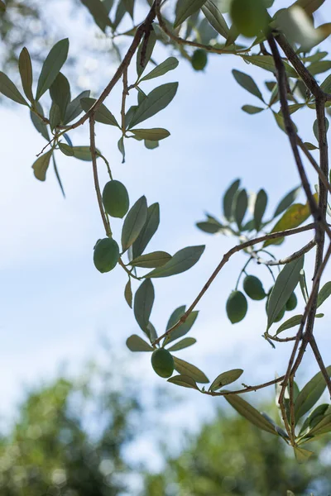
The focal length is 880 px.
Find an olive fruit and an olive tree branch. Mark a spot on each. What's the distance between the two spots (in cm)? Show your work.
Olive fruit: at (116, 199), depth ≈ 52.7 cm
Olive tree branch: at (225, 261), depth ≈ 50.7 cm
Difference across the image ≈ 7.4 cm
Depth difference = 52.7 - 50.7 = 2.0 cm
Straight-line distance = √(difference across the image² + depth difference²) = √(7.4² + 2.0²) = 7.7 cm
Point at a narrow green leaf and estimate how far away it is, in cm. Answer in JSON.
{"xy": [283, 288], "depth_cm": 53.4}
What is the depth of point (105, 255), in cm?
51.7
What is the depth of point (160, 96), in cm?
55.6
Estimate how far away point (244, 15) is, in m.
0.368
